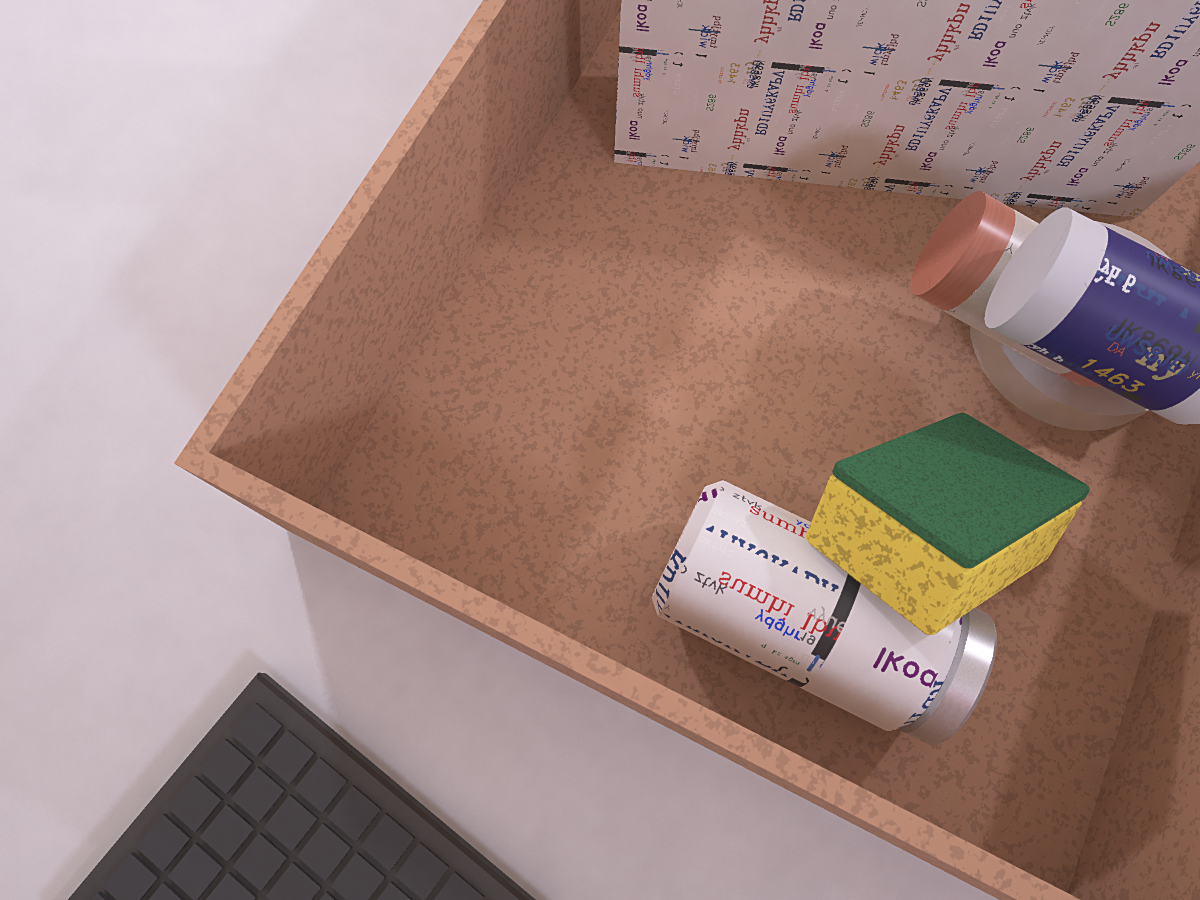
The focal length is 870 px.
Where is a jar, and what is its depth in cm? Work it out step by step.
Pixel: (818, 620)
Edge pixels: (678, 541), (982, 693)
Apparent size = sqrt((982 - 678)**2 + (693 - 541)**2) = 340 px
Physical size ~ 13.3 cm
Depth = focal length * physical size / apparent size = 870 * 13.3 / 340 = 34.0 cm
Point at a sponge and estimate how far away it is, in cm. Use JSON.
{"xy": [943, 518], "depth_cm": 31.9}
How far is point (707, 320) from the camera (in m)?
0.455
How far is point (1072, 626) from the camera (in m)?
0.412
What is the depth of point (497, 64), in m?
0.389
